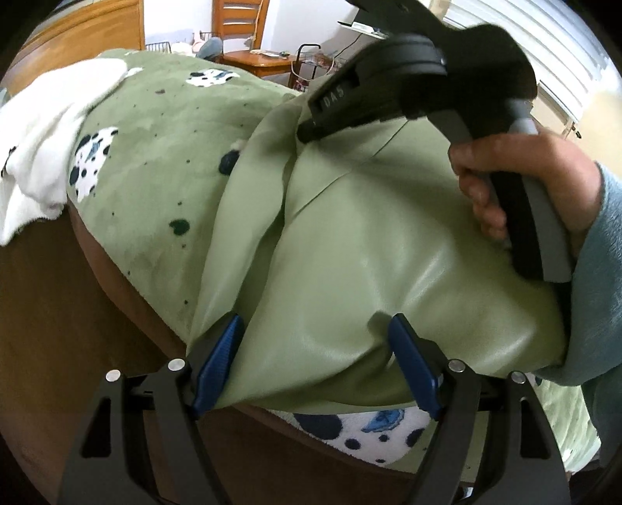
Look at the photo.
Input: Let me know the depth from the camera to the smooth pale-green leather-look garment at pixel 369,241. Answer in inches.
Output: It's roughly 4.7 inches from the lens.
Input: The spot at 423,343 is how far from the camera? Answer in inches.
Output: Estimated at 3.3 inches.
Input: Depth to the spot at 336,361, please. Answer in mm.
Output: The camera is 94 millimeters from the spot at 336,361.
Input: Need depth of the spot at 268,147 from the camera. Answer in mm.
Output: Looks like 157 millimeters.
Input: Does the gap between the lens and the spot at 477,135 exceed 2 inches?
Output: Yes.
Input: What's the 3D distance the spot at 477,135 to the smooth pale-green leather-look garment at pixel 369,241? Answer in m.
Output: Just about 0.080 meters.
